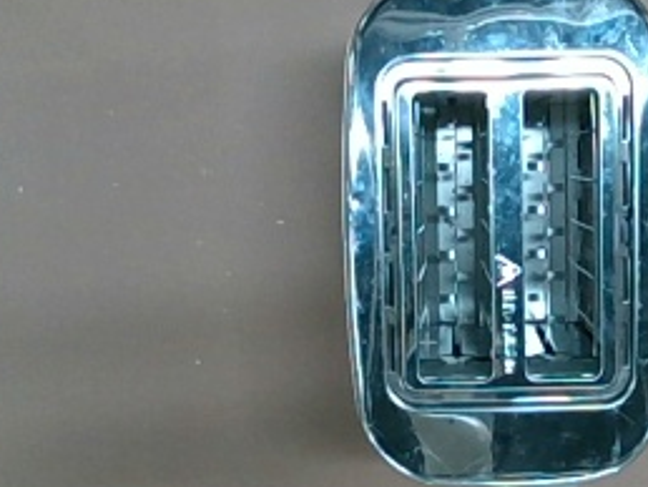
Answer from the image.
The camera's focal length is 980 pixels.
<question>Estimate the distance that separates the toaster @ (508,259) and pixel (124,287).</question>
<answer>0.301 m</answer>
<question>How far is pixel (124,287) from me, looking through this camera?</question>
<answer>0.668 m</answer>
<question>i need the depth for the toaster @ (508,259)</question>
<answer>0.463 m</answer>
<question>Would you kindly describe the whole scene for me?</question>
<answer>A shiny, metallic toaster with two long slots is seen from above, near the right side of the view. It rests on a plain grey-brown surface with a few tiny pale specks. The rest of the surface, to the left, is empty.</answer>
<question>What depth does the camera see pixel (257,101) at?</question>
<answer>0.646 m</answer>
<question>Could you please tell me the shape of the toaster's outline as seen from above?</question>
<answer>A rectangle with rounded corners</answer>
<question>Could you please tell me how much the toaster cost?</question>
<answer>I'm afraid the photo can't tell me what the toaster cost.</answer>
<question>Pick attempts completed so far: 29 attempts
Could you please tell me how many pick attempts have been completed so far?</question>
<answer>29 attempts</answer>
